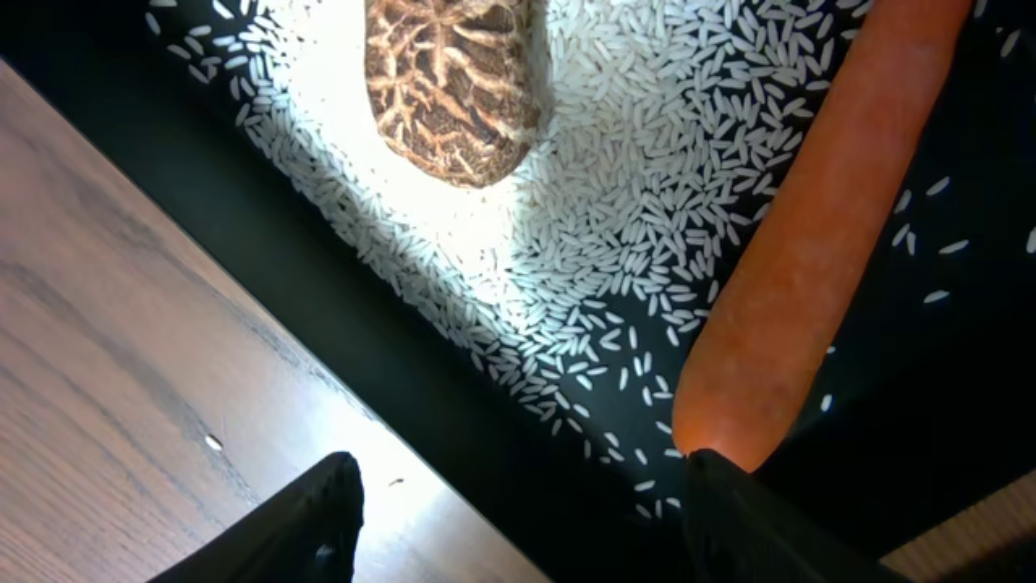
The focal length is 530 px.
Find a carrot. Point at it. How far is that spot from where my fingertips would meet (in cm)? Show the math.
Where the fingertips would meet: at (516, 478), depth ~ 9.5 cm
Carrot: at (779, 310), depth ~ 12.7 cm
Forward = object depth - fingertip depth = 12.7 - 9.5 = 3.2 cm
Right of the fingertips ~ 6.3 cm
Down from the fingertips ~ -2.9 cm
Total distance = sqrt(forward**2 + right**2 + down**2) = sqrt(3.2**2 + 6.3**2 + (-2.9)**2) = 7.6 cm
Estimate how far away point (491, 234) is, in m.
0.152
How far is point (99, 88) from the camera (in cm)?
12.5
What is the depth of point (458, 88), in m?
0.120
